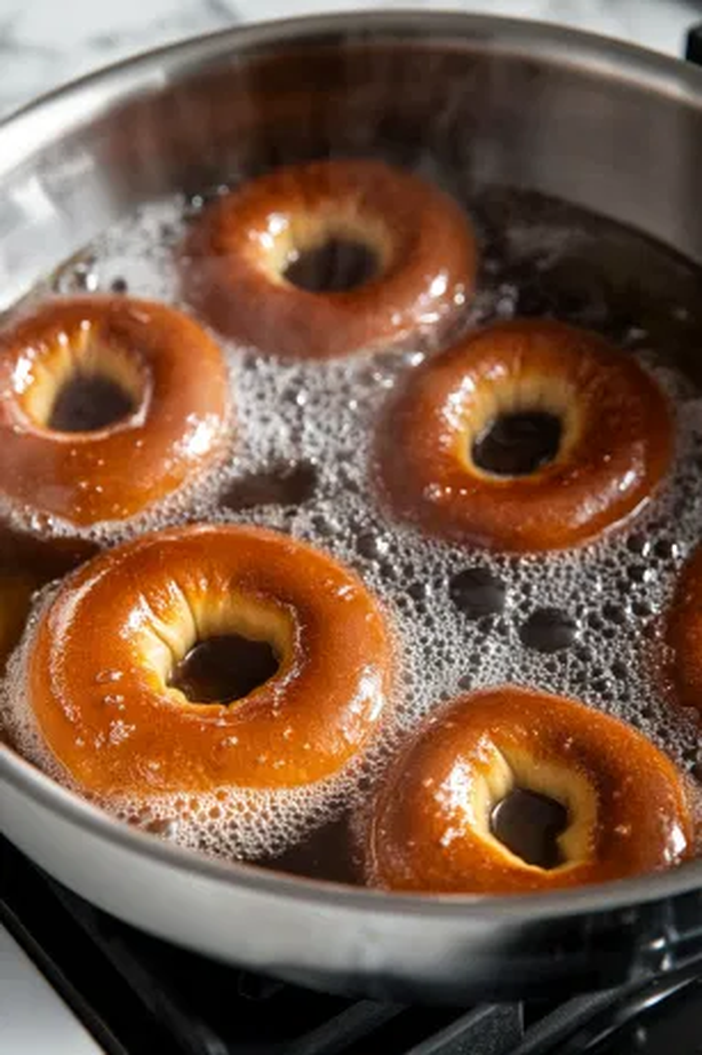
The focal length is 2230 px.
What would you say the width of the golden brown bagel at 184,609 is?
Around 101 mm
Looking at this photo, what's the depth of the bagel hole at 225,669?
Around 646 mm
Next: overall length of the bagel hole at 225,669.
Around 32 mm
